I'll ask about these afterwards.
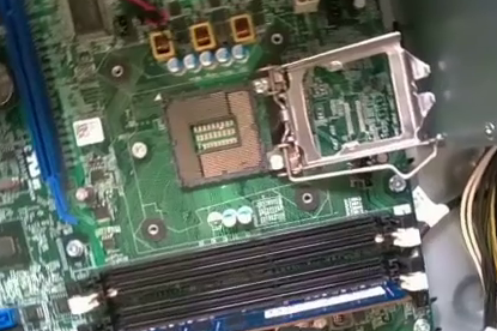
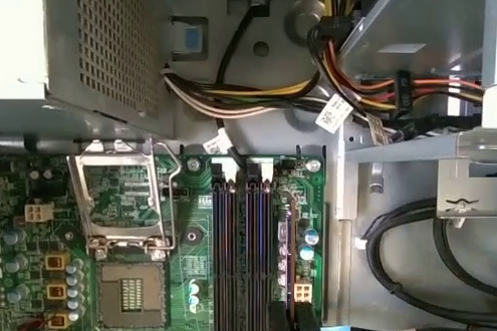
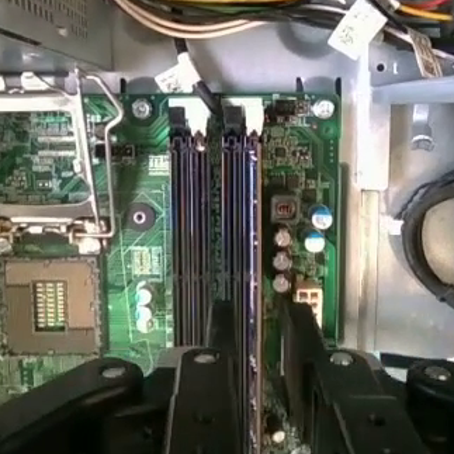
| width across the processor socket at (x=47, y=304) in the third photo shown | 1.5 in |
